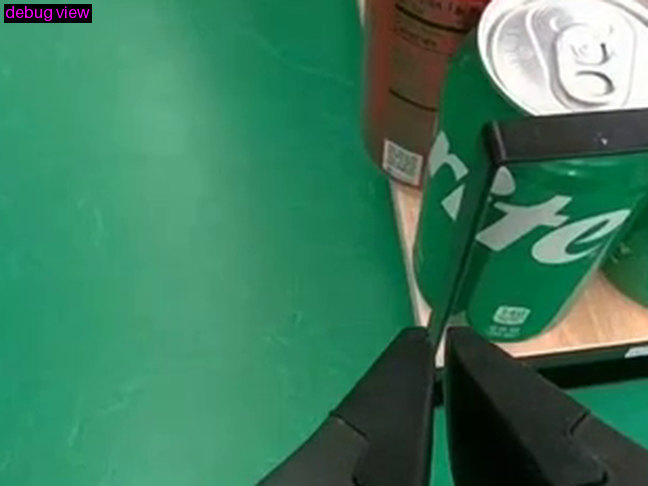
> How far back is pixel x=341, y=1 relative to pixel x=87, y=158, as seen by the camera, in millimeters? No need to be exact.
54
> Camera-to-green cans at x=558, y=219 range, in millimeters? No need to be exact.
170
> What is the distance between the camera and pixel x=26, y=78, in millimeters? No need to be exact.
382
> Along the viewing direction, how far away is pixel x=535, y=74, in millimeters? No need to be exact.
159
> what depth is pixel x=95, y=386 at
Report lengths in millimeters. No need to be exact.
297
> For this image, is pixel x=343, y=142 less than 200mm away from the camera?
No.
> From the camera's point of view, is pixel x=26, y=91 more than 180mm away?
Yes.
